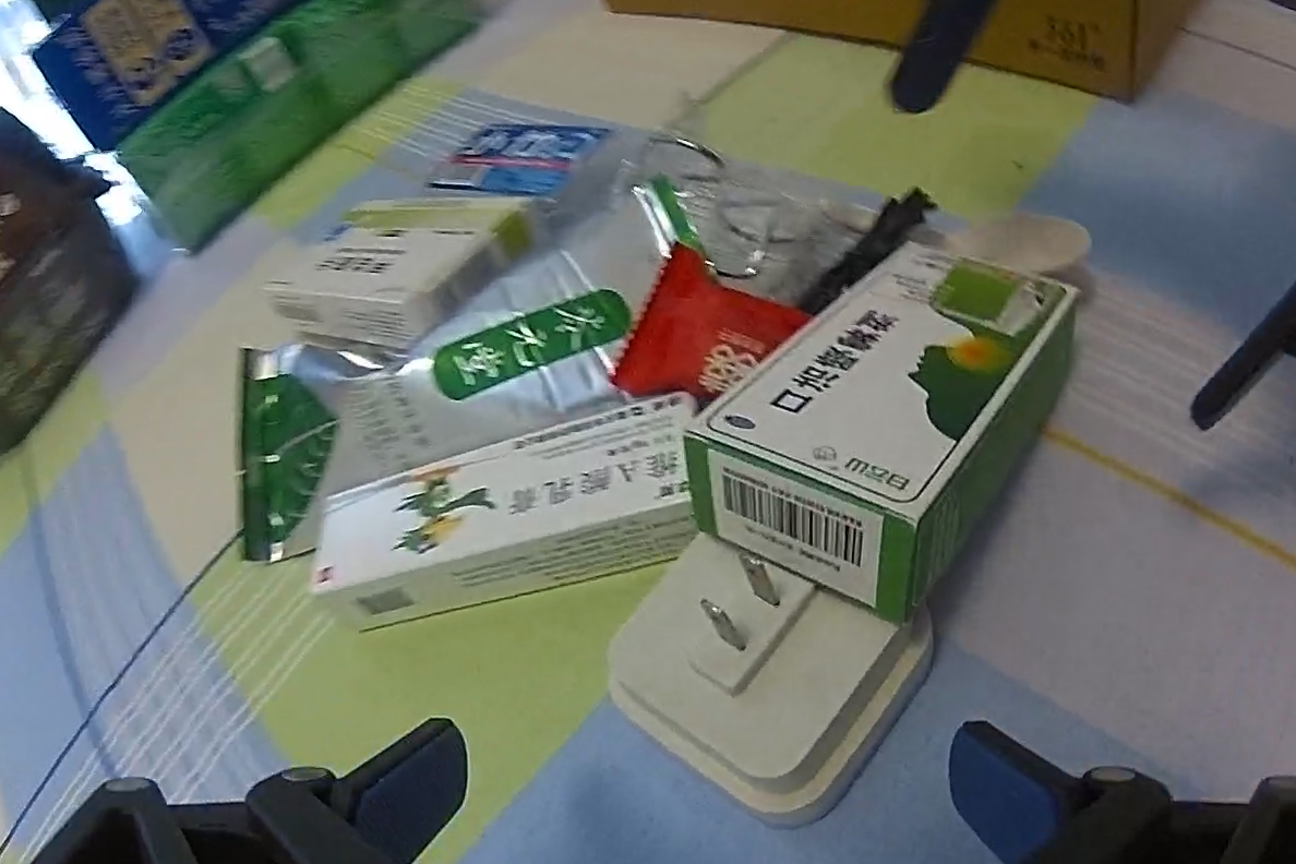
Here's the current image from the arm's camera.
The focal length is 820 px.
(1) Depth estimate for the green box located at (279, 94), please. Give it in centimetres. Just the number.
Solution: 40.8
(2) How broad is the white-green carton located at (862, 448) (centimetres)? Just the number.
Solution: 6.1
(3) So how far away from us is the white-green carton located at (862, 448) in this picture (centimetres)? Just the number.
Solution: 16.3
